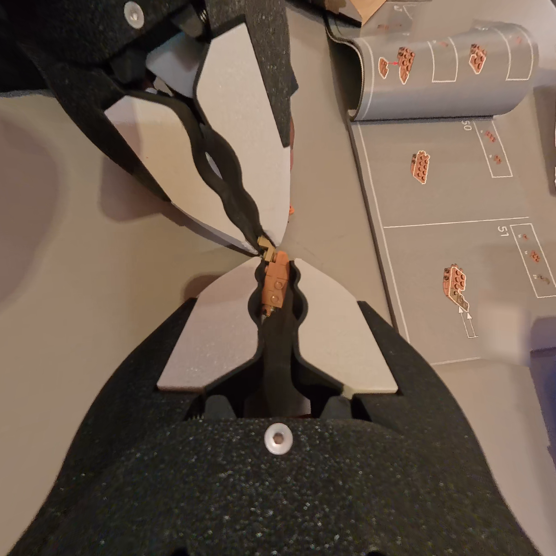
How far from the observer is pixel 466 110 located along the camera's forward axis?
180 mm

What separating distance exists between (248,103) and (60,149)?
0.163 meters

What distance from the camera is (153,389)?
6.3cm

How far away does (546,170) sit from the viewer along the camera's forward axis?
0.620 ft

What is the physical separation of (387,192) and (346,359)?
14.6 centimetres

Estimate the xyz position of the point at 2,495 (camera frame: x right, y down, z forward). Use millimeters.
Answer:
(-136, 108, 115)

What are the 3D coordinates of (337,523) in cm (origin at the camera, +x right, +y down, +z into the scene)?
(1.0, 4.1, 3.9)

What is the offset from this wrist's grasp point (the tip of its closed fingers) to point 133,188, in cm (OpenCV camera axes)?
(-10.0, -5.3, 1.9)

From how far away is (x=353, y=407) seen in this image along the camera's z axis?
63 millimetres

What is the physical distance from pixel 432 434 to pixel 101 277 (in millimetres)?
177

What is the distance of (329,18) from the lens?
214mm

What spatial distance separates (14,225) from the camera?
0.492 ft

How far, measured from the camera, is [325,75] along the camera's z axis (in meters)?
0.200

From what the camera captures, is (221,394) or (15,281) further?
(15,281)

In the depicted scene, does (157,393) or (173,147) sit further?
(173,147)

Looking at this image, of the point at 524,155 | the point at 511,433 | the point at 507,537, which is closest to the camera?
the point at 507,537

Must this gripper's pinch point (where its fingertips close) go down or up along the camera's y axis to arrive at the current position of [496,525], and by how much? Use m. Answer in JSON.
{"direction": "down", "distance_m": 0.054}

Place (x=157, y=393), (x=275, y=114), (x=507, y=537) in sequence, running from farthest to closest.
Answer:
1. (x=275, y=114)
2. (x=157, y=393)
3. (x=507, y=537)

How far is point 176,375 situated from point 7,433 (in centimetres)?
13.7

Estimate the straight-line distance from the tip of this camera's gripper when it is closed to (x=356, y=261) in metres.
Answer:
0.057

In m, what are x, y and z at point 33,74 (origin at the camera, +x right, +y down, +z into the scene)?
(-0.174, -0.145, 0.166)

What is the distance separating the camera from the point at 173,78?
0.103m

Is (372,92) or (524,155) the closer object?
(372,92)

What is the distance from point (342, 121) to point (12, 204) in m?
0.243

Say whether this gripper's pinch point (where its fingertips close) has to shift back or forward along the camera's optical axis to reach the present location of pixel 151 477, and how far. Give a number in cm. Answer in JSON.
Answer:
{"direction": "back", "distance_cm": 10.0}

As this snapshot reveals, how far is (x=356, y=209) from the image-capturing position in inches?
6.73

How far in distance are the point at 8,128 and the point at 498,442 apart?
0.382 meters
